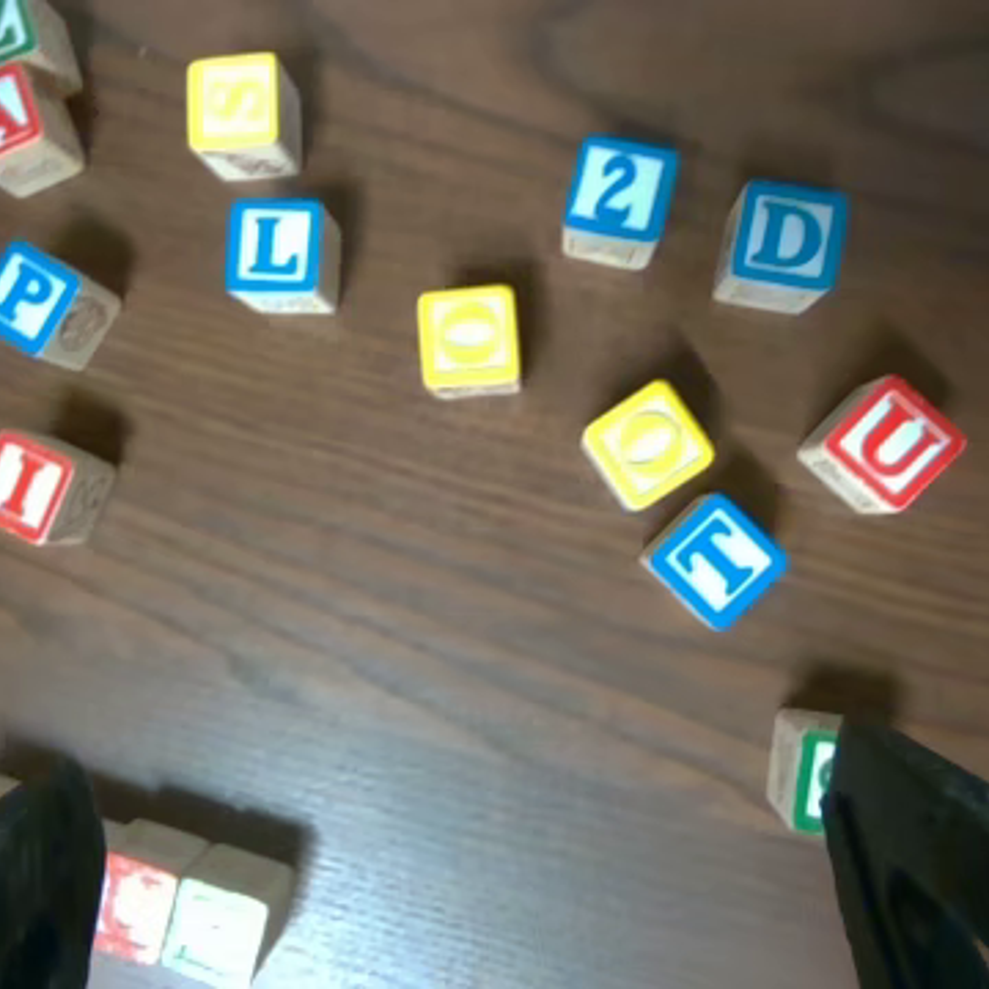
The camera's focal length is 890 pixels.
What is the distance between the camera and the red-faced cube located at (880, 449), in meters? approx. 0.260 m
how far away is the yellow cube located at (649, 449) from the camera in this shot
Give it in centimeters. approx. 26.9 cm
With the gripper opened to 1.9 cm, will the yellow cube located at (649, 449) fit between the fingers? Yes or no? no
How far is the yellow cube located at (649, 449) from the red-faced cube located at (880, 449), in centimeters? approx. 6.6 cm
